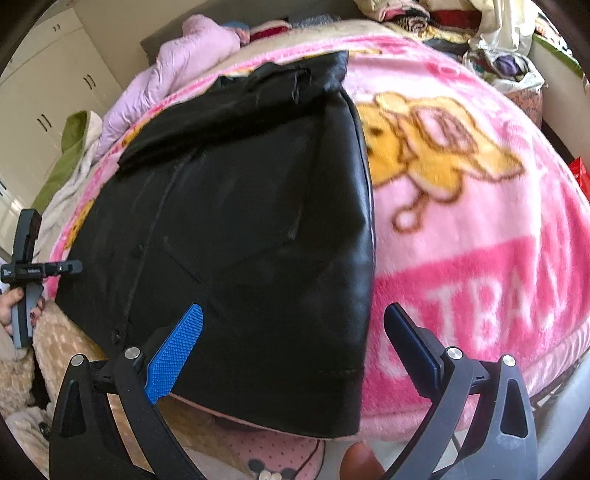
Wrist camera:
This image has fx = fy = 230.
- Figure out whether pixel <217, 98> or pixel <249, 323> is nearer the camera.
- Pixel <249, 323>
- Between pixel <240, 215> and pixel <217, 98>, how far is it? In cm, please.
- Roughly 29.4cm
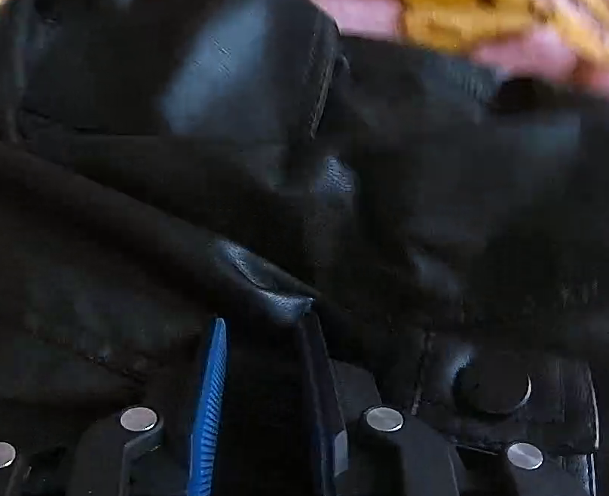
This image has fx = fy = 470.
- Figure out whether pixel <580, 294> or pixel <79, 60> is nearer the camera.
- Pixel <580, 294>
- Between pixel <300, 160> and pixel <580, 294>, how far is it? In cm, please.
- Roughly 8.9cm
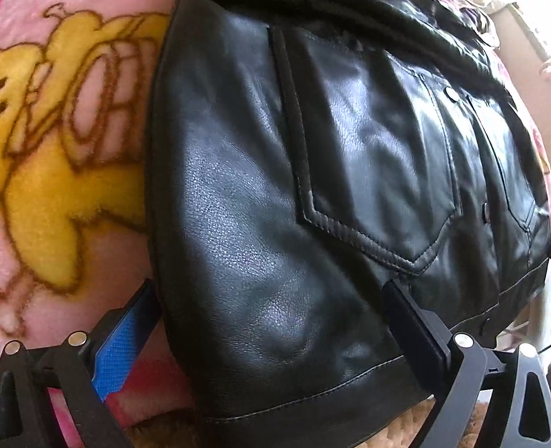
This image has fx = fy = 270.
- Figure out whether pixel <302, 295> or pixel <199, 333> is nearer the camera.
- Pixel <199, 333>
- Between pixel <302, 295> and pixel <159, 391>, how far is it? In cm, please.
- Roughly 7.3cm
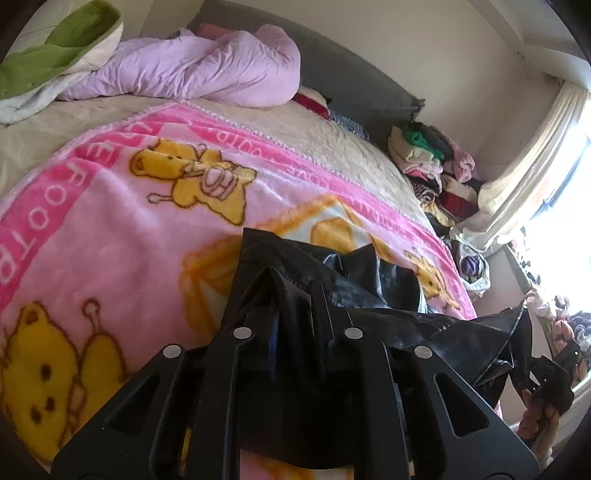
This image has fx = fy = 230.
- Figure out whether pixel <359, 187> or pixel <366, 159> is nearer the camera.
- Pixel <359, 187>
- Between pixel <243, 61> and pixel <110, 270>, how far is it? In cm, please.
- Roughly 74.3cm
